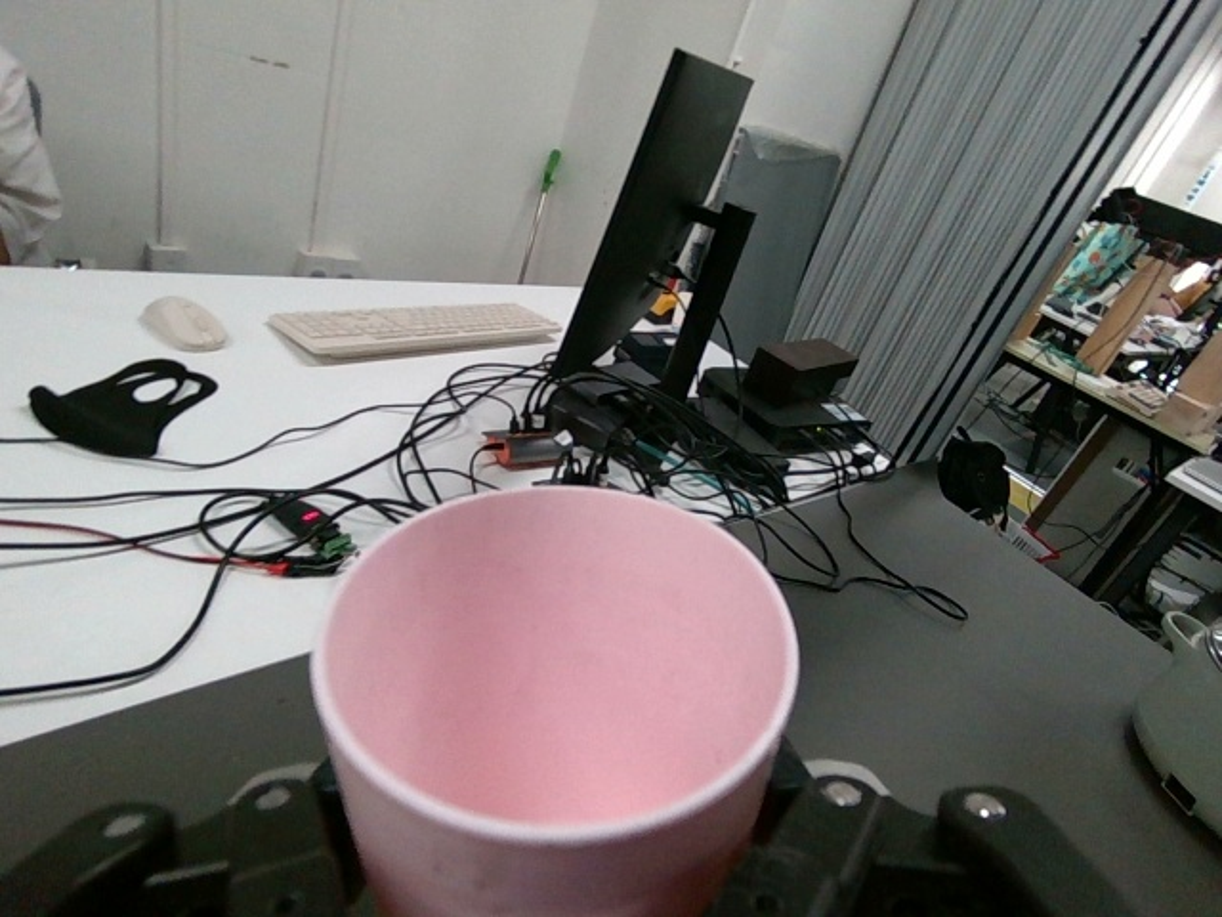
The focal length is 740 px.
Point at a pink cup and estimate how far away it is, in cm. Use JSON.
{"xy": [554, 669], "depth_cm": 15.4}
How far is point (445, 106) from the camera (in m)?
2.203
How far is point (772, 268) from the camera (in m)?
2.465
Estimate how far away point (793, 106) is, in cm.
215.9
